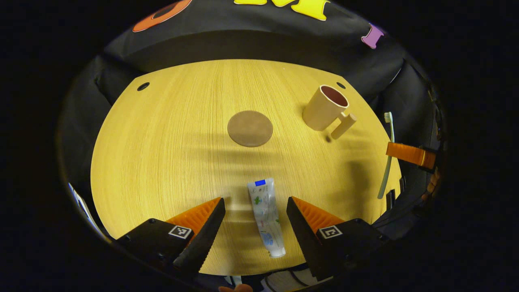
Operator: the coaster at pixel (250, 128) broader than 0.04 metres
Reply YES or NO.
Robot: YES.
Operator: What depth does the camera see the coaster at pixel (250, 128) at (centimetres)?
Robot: I'd say 24.3 centimetres.
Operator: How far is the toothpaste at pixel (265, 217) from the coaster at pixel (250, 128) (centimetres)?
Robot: 17.9 centimetres
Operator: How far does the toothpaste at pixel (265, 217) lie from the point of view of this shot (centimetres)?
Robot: I'd estimate 16.9 centimetres.
